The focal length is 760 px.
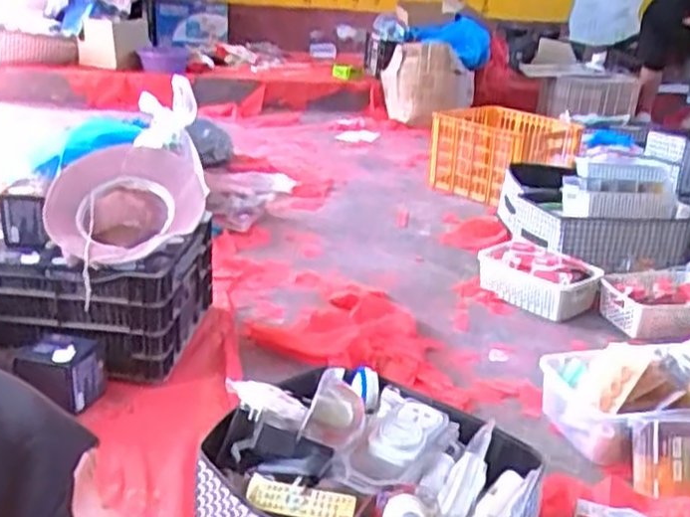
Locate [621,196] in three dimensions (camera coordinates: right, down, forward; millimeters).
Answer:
(784, -176, 2145)

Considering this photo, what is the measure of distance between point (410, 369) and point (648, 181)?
0.899 meters

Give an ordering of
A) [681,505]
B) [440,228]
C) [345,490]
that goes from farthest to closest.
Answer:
[440,228], [681,505], [345,490]

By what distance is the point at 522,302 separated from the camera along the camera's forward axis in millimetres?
2035

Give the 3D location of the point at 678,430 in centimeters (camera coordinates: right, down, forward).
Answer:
(57.0, 29.5, 129.2)

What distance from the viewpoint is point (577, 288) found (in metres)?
1.925

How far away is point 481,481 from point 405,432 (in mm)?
123

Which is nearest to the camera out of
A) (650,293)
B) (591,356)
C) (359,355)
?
(591,356)

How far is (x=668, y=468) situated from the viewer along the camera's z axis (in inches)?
50.02

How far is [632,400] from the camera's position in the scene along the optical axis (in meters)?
1.423

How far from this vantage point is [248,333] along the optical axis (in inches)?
72.93

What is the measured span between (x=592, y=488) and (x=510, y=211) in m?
1.420

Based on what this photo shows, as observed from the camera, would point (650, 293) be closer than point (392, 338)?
No

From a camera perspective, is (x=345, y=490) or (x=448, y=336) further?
(x=448, y=336)

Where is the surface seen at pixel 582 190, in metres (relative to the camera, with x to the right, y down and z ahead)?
(0.696, -0.200, 2.219)

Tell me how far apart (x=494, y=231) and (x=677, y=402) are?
1255 millimetres

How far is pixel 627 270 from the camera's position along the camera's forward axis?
205.3cm

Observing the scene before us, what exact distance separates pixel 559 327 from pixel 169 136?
1.076 m

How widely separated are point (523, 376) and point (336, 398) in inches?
30.61

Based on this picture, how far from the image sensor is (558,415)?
144.6 cm

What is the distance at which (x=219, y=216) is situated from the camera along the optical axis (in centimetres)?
257.2

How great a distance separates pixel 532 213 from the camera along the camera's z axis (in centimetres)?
245.4

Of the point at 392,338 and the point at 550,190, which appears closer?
the point at 392,338
